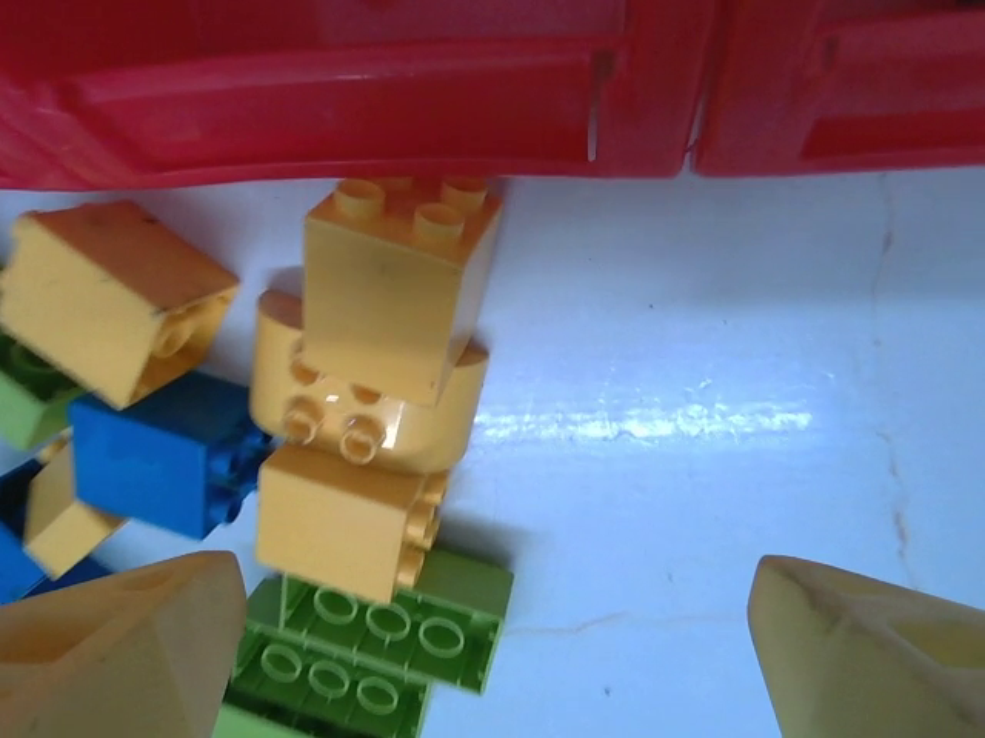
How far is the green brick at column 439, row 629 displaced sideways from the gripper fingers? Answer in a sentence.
The side-to-side move that centers the gripper on the green brick at column 439, row 629 is 0.017 metres left.
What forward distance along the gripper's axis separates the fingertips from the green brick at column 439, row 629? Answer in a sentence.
Projected onto the approach axis, the distance from the fingertips to the green brick at column 439, row 629 comes to 0.055 metres.
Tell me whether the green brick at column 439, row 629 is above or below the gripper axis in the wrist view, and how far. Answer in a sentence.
The TCP, moving up or down in the tool frame to center on the green brick at column 439, row 629, needs to go 0.076 metres down.
